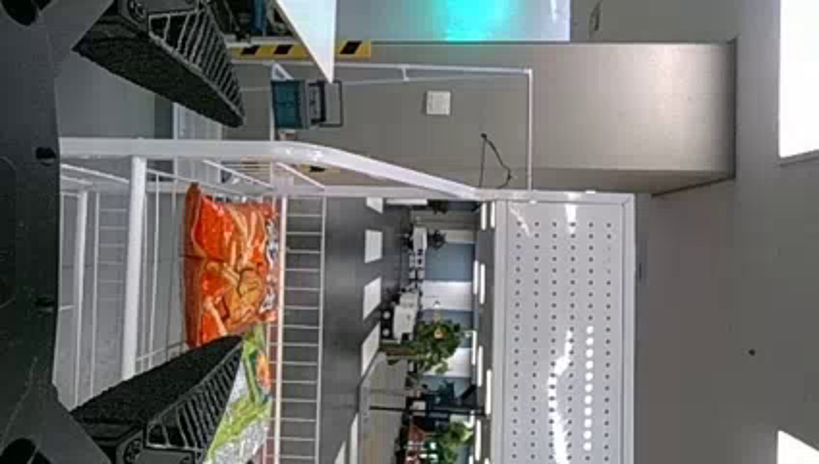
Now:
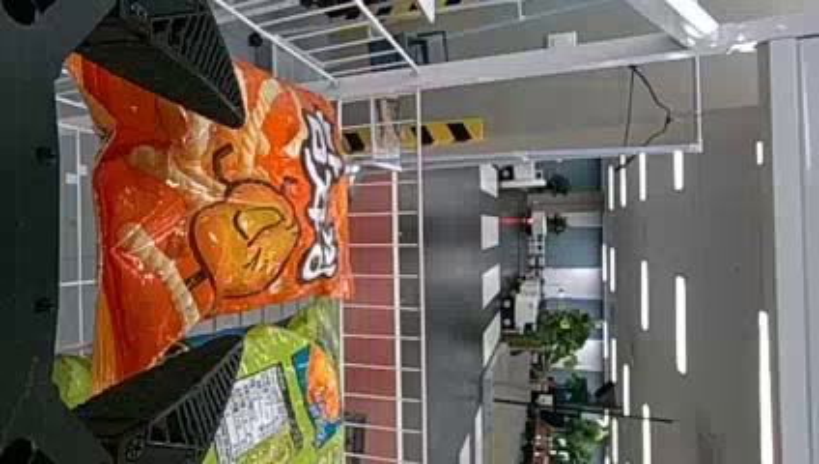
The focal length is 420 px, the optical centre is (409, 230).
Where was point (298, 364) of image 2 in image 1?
[252, 360]
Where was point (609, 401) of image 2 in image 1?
[472, 402]
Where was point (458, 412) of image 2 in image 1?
[335, 421]
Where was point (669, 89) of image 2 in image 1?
[514, 149]
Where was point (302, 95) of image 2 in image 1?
[263, 213]
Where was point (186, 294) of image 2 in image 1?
[221, 325]
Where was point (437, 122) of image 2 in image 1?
hidden
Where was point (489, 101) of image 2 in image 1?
[376, 141]
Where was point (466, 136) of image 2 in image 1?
hidden
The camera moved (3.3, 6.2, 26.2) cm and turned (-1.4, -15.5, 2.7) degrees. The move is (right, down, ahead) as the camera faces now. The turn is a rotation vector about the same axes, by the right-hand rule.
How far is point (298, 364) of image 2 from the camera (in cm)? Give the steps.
Match in image 1: (252, 360)
Lens distortion: small
With the camera's turn undone = (252, 360) rotated by (1.4, 15.5, -2.7) degrees = (378, 346)
Shift in x = 378 − 298 = 80 px
Pixels from centre = 378 − 409 = -31 px
Depth = (focal length × move right − pixels from centre × move ahead) / shift = (420 × 3.3 − (-31) × 26.2) / 80 = (1386 − (-812.2)) / 80 = 2198.2 / 80 = 27.5 cm
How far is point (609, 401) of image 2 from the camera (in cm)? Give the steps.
Match in image 1: (472, 402)
Lens distortion: small
With the camera's turn undone = (472, 402) rotated by (1.4, 15.5, -2.7) degrees = (604, 398)
Shift in x = 604 − 609 = -5 px, too small to triangulate
Depth ≈ 580.8 cm
